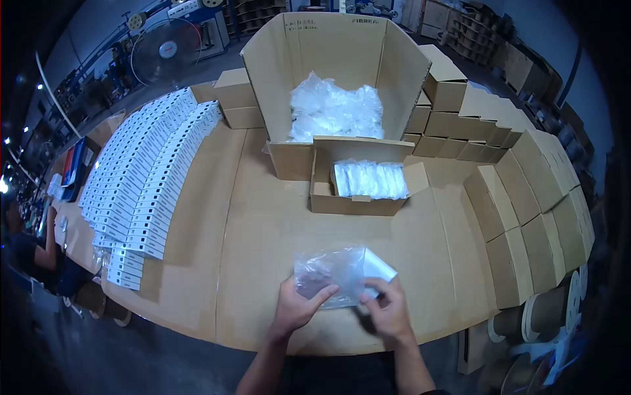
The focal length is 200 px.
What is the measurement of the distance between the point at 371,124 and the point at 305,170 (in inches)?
9.60

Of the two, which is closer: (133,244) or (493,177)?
(133,244)

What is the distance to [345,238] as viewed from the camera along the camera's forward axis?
479 mm

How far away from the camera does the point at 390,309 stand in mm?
280

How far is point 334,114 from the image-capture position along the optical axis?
584 millimetres

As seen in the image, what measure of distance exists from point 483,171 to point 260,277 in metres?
0.693

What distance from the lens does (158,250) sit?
0.445 m

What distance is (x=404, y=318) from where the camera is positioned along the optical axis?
27.5 cm

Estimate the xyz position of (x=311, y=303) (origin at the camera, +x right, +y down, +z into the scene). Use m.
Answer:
(0.001, 0.170, 0.296)

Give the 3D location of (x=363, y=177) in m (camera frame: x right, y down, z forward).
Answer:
(0.118, -0.046, 0.442)

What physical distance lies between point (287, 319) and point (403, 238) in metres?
0.343

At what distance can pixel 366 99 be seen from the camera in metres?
0.558

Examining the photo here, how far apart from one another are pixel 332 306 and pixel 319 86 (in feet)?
1.856

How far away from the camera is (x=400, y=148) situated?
1.367 feet

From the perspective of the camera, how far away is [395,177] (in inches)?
17.23

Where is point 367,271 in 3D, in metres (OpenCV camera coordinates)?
(0.097, 0.127, 0.322)

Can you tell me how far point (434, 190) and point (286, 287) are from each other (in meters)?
0.504

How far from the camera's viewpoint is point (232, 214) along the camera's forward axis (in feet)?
1.706

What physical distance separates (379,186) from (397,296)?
0.236 m
